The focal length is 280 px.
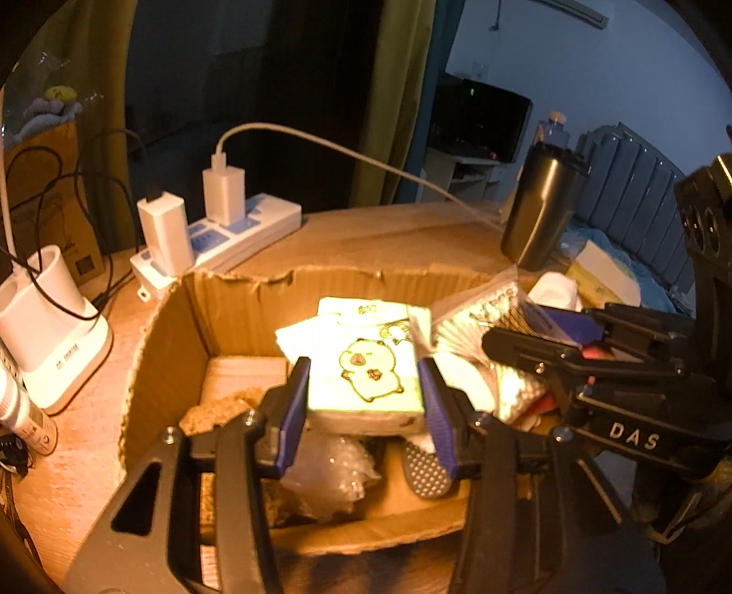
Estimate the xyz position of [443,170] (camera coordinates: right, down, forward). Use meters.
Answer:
(0.321, -0.505, 1.020)

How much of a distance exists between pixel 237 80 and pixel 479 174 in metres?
1.271

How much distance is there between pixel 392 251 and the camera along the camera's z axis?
1.021ft

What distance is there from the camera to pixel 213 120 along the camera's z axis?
1.435ft

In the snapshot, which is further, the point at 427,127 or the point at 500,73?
the point at 500,73

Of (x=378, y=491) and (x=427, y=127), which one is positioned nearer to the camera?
(x=378, y=491)

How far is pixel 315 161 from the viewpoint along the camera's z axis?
0.743m

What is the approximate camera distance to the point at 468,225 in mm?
407

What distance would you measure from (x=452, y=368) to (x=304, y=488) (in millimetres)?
99

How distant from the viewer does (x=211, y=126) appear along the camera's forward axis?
1.449 feet

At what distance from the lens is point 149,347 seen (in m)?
0.096

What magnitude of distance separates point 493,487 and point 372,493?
96mm

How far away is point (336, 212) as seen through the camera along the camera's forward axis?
37.0 centimetres

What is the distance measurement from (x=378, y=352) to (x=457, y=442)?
56 millimetres

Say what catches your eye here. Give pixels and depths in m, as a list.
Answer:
- tissue pack (362, 370): 0.110 m

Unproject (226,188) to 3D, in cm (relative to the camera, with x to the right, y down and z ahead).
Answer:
(-13.0, -10.1, 22.8)

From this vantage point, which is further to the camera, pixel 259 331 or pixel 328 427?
pixel 259 331

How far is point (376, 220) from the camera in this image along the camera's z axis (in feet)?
1.198
